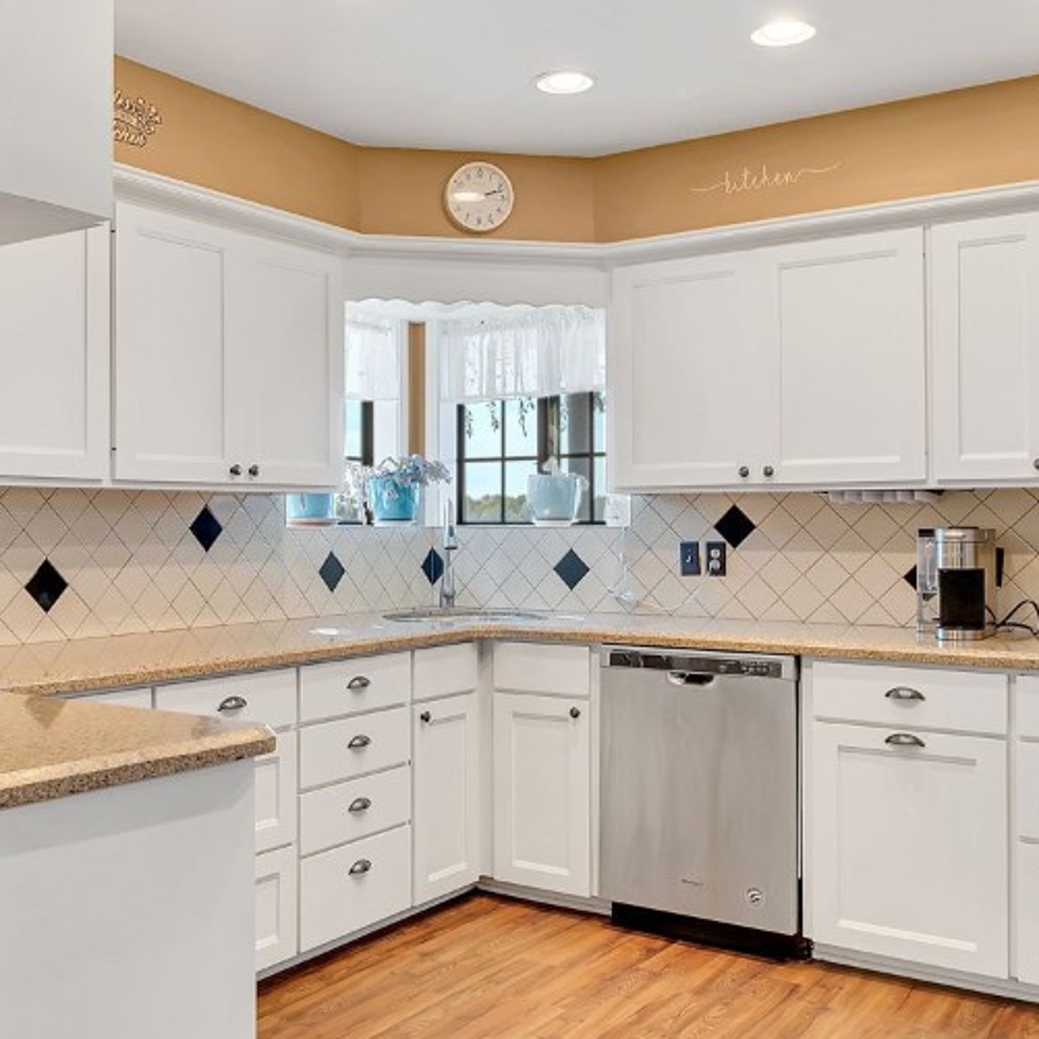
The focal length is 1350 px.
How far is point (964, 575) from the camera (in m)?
3.756
